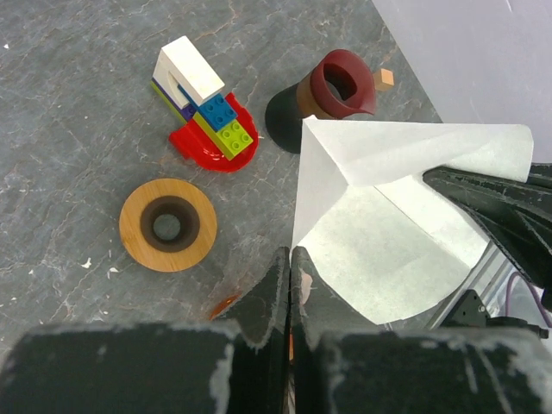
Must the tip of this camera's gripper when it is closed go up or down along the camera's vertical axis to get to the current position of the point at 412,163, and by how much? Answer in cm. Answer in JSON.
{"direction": "up", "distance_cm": 3.8}

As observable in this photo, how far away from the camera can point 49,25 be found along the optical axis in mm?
408

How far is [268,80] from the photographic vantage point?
0.518 m

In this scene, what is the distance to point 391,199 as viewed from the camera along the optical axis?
0.169 meters

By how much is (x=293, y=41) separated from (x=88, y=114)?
1.000ft

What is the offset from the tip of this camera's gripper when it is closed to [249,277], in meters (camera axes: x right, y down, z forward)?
(-0.037, 0.066, 0.303)

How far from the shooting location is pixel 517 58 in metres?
0.558

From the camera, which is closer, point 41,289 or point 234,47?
point 41,289

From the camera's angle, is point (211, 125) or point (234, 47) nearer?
point (211, 125)

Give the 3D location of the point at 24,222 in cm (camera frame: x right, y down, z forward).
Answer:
(-23.8, 1.5, 36.5)

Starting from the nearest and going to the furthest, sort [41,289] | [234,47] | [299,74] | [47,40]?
1. [41,289]
2. [47,40]
3. [234,47]
4. [299,74]

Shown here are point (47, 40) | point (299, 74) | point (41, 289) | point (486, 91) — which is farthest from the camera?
point (486, 91)

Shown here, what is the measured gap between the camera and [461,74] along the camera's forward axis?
0.635 meters

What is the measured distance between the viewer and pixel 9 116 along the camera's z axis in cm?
37.6

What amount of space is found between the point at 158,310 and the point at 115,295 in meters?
0.046

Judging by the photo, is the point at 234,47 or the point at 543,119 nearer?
the point at 234,47

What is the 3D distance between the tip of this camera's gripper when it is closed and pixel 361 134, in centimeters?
5.7

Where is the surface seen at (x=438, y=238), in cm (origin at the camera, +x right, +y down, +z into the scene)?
(7.8, 1.5, 17.4)

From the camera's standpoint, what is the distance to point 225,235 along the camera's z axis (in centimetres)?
44.9

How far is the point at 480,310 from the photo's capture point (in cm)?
60.7

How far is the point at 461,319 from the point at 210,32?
1.871ft

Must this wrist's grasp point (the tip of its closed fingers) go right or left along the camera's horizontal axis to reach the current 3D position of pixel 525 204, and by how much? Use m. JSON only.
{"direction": "right", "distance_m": 0.090}

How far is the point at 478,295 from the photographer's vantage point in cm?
62.1

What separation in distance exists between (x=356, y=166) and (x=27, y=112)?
1.217ft

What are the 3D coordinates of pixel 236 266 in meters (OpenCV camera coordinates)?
(-0.046, 0.071, 0.447)

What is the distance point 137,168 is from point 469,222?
0.350 metres

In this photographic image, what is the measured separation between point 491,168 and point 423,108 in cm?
56.1
